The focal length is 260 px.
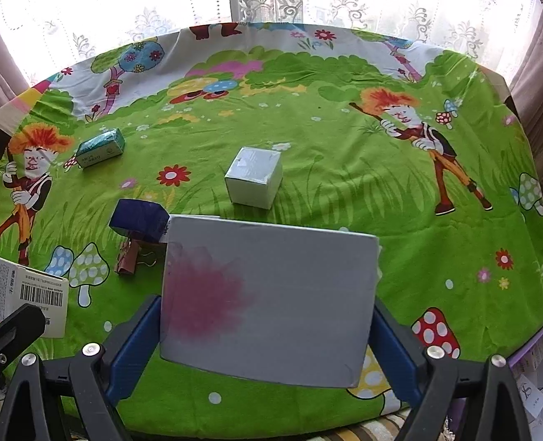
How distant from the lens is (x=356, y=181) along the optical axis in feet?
0.84

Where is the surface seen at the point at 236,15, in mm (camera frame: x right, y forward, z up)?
(-76, 452, 483)

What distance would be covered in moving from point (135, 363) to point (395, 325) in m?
0.10

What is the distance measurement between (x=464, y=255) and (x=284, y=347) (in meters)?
0.23

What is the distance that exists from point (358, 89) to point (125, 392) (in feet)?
1.50

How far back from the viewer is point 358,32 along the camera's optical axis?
1.421 feet

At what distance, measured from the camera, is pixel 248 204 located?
239 millimetres

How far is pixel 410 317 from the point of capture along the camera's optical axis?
18.4 centimetres

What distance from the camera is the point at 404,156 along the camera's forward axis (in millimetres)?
283

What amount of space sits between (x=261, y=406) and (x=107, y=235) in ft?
0.72

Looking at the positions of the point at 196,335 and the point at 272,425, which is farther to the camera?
the point at 272,425

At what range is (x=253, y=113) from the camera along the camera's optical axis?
327 mm

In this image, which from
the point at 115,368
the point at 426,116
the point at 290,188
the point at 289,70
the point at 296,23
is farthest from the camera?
the point at 296,23

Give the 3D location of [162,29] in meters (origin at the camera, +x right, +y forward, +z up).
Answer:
(-0.262, 0.452, 0.473)

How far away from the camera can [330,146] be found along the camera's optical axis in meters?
0.29

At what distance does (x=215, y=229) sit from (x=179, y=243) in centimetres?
1.7

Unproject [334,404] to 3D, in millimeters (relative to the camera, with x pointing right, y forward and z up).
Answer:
(49, 151, -138)

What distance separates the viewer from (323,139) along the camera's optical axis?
29.6 cm

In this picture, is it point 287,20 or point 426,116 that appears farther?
point 287,20

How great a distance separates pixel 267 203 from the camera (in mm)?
230

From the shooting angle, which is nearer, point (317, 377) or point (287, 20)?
point (317, 377)

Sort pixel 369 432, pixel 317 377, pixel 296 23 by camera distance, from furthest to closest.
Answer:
pixel 296 23 > pixel 369 432 > pixel 317 377

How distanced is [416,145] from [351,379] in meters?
0.32
